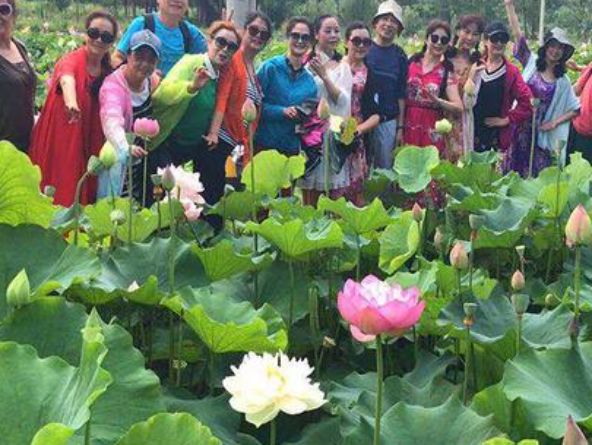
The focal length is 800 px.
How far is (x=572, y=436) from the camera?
0.84 m

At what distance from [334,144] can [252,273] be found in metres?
1.93

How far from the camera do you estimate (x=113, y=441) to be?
114 cm

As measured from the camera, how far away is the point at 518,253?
1.99 meters

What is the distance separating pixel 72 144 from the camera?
3210 millimetres

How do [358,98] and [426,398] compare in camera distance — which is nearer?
[426,398]

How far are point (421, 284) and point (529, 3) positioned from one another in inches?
2321

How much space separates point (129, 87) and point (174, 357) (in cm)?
181

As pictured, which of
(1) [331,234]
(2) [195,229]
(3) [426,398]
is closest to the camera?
(3) [426,398]

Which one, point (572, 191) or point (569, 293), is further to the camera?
point (572, 191)

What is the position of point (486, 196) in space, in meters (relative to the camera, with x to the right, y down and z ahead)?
(0.52, -0.07, 2.20)

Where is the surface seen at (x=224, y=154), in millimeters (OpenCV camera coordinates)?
(-327, -311, 3627)

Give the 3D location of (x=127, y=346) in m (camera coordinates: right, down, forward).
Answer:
(-0.26, 0.19, 1.24)

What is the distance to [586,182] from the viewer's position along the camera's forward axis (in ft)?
7.64

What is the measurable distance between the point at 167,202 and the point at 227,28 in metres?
1.71

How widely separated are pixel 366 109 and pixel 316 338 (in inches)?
101

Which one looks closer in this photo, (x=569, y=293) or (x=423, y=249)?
(x=569, y=293)

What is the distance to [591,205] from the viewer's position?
7.08 ft

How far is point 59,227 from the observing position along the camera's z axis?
72.0 inches

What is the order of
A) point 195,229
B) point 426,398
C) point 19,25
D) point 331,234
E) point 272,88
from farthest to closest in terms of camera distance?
point 19,25
point 272,88
point 195,229
point 331,234
point 426,398

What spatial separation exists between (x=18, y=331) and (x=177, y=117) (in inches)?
75.8

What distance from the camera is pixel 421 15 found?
49.4 metres

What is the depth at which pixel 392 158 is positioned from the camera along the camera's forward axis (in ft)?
13.8
